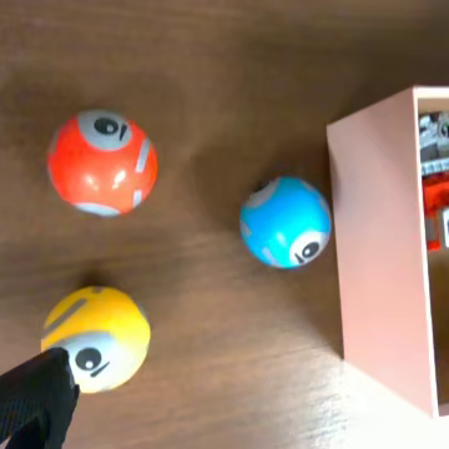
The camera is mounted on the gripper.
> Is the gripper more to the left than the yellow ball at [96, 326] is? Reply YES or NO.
NO.
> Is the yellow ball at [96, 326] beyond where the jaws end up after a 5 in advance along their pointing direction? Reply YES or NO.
NO.
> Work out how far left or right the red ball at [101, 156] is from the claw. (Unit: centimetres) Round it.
9 cm left.
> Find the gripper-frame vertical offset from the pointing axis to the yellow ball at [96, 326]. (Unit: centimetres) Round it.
7 cm down.
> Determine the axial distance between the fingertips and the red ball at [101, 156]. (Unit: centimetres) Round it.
13 cm.
